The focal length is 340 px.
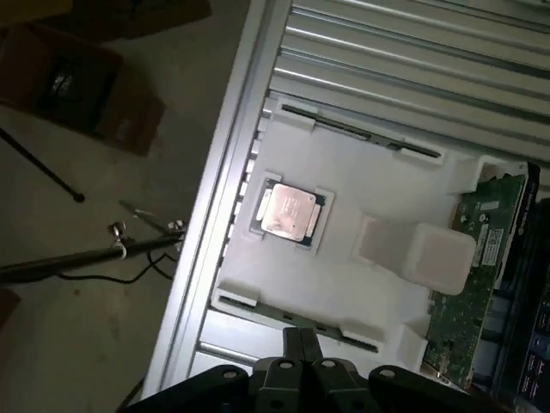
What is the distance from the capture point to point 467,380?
21.3 centimetres

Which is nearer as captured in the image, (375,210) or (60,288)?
(375,210)

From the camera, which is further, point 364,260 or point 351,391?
point 364,260

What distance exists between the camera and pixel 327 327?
289 mm

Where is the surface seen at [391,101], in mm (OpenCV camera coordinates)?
(105, -98, 303)

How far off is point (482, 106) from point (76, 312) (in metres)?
1.312

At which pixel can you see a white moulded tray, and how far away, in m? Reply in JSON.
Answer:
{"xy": [344, 275], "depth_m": 0.293}

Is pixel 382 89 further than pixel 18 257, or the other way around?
pixel 18 257

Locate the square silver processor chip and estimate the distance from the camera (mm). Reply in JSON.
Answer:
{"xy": [287, 212], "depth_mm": 285}

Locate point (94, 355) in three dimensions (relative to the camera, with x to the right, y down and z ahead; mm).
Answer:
(-623, 502, 1157)

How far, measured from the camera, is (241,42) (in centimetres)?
31.1

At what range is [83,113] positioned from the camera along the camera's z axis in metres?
0.908

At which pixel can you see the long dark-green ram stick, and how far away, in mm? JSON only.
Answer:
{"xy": [258, 308], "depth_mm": 283}

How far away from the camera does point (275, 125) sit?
0.988 feet

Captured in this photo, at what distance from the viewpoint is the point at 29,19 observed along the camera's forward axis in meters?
0.826

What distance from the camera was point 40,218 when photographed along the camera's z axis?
3.901 ft

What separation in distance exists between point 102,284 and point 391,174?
45.28 inches

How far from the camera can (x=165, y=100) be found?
117.8cm

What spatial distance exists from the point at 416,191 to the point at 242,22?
43.59 inches

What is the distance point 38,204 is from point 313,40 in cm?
125.1
